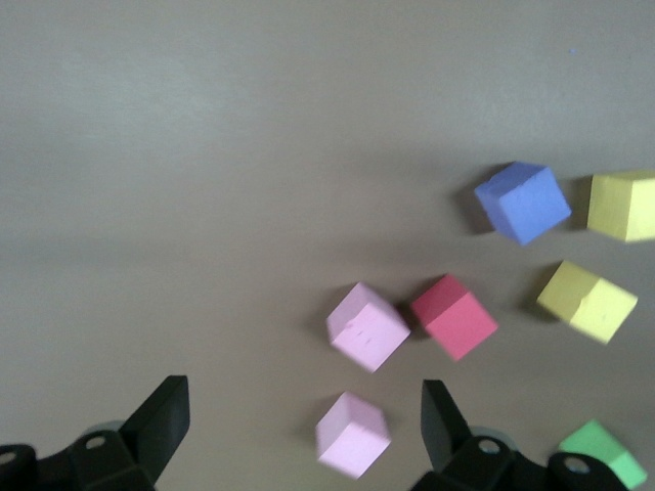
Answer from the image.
Roughly how far is point column 541, row 244 from the pink block located at column 352, row 435 in the actual scene in inches? Number only.

12.8

Give me the direct distance from point column 355, row 246 to point column 489, row 150. (in inches) Number only.

7.3

what is distance of the pink block located at column 352, row 435 to the camera
(in inches) Number only.

18.4

How far does point column 489, row 150 lie from the point of view of this shot in inches? Number only.

17.5

Is point column 186, row 58 nearer the camera than point column 541, row 244 is? True or false?

true

how far is it point column 0, row 311 to point column 438, row 358
(in inches) Number only.

20.9

